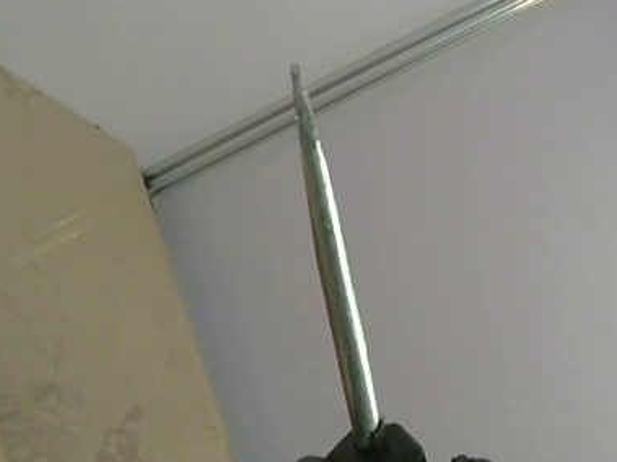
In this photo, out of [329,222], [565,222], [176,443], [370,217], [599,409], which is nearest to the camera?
[329,222]

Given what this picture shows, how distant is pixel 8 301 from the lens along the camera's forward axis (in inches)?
19.65

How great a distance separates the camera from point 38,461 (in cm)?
44.3

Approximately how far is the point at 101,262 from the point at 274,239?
9.69 inches

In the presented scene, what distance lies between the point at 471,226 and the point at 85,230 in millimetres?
427

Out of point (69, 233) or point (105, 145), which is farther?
point (105, 145)

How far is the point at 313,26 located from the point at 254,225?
0.848 ft

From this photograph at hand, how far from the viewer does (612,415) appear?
0.655 metres

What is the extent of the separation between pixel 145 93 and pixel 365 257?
31.8cm

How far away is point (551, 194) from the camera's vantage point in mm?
739

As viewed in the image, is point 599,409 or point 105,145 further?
point 105,145

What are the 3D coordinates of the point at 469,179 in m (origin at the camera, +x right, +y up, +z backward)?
(0.199, 0.063, -0.775)

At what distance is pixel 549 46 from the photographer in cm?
78.5

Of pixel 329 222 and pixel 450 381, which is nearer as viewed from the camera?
pixel 329 222

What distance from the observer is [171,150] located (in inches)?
34.67

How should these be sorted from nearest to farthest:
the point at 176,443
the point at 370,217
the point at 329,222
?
the point at 329,222 → the point at 176,443 → the point at 370,217

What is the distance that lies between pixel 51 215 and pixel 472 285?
45.4cm

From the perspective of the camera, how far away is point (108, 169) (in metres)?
0.760

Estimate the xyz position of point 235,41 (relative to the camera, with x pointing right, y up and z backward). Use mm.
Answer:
(-79, 209, -734)

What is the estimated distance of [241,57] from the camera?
2.493ft

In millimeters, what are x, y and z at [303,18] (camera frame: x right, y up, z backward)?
(-4, 238, -737)

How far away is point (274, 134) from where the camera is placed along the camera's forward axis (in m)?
0.868

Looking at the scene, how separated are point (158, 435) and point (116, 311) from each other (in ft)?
0.409
